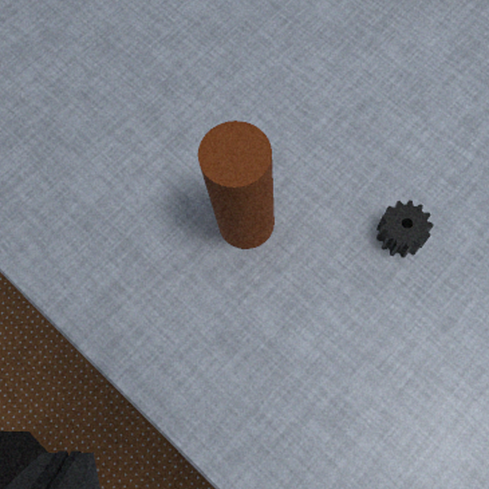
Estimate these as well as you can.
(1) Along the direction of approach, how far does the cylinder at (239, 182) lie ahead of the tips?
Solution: 16 cm
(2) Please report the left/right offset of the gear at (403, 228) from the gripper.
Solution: 13 cm to the right
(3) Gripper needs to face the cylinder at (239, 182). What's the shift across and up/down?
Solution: 3 cm to the right; 5 cm up
